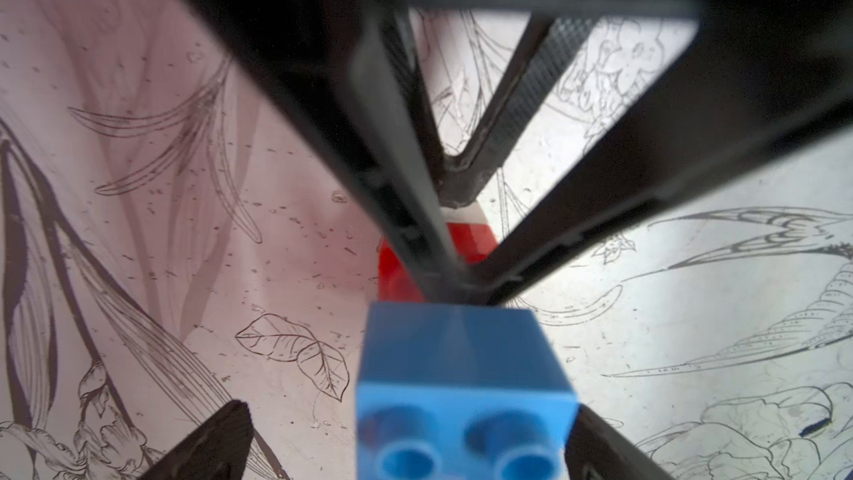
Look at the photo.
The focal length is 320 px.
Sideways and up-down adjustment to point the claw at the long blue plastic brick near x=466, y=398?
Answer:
0.3 inches right, 1.9 inches up
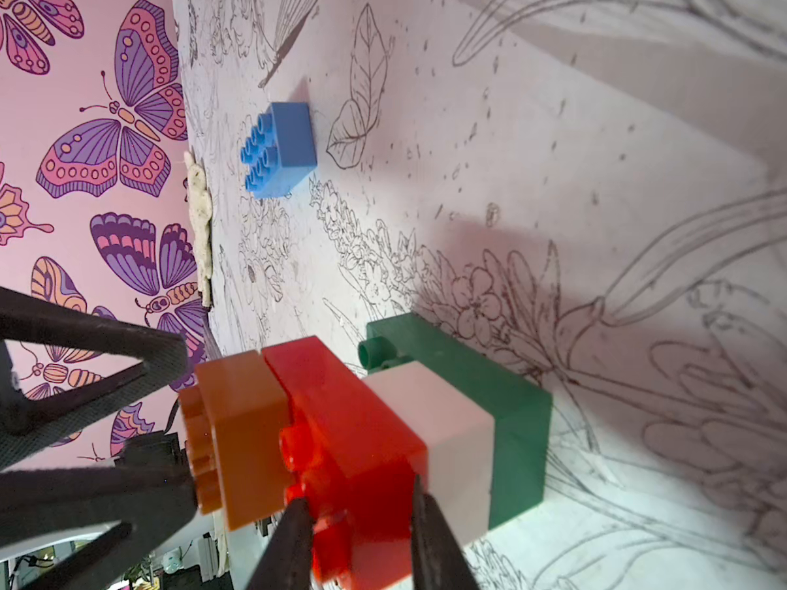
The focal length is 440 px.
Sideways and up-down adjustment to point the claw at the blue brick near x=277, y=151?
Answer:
1.7 inches left, 1.6 inches up
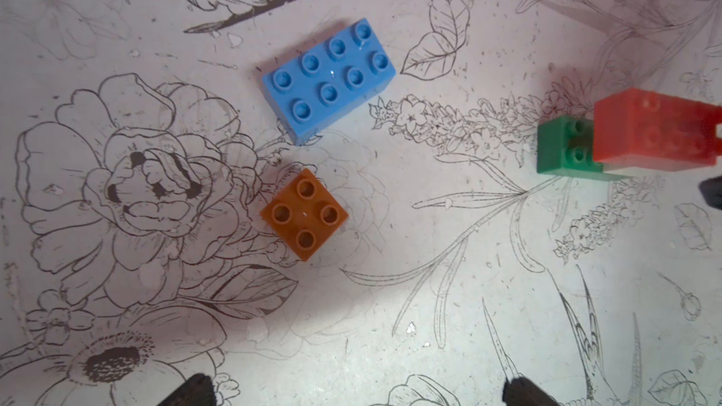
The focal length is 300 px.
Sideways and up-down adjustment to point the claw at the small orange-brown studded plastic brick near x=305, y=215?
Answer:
1.1 inches left, 0.9 inches up
